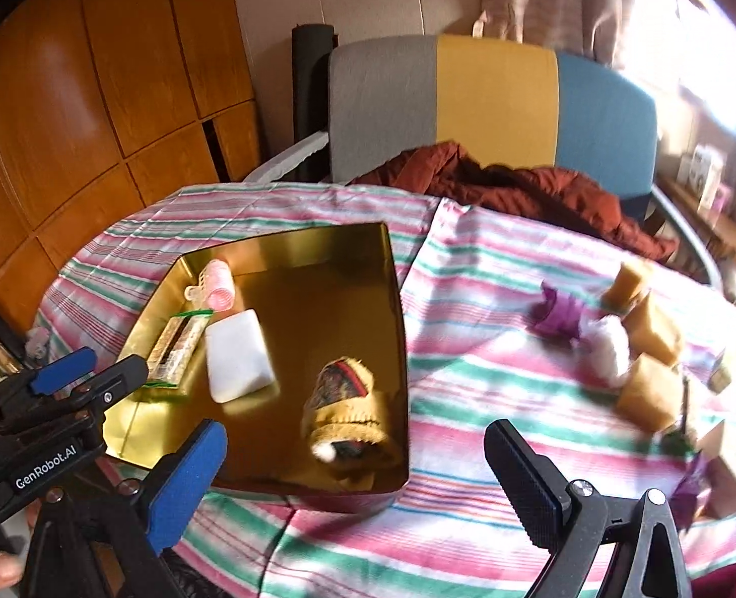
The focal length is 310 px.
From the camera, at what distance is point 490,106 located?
755 mm

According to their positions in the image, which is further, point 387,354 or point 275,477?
point 387,354

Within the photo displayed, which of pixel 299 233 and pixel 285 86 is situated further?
pixel 285 86

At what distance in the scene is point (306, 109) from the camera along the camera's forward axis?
1.02 m

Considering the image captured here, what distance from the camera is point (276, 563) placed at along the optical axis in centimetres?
14.6

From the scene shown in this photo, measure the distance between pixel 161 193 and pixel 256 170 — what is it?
0.45 m

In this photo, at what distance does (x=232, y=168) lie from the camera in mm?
1176

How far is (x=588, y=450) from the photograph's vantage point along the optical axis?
0.609ft

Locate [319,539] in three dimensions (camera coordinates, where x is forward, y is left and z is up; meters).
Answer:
(0.160, 0.031, -0.160)

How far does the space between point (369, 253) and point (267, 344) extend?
156mm

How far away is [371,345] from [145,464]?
248 mm

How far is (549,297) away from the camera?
0.29m

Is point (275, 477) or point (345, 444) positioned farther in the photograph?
point (275, 477)

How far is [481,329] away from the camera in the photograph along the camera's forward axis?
0.28 metres

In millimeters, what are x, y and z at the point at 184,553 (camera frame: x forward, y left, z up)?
(151, 147, -201)

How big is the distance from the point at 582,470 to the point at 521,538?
76mm

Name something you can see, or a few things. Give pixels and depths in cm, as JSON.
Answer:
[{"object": "rolled yellow knitted cloth", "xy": [349, 411], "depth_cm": 18.3}, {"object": "white fluffy ball", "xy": [608, 350], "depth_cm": 22.5}, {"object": "purple wrapper", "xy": [558, 313], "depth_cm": 26.5}]

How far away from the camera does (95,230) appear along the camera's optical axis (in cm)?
66.9
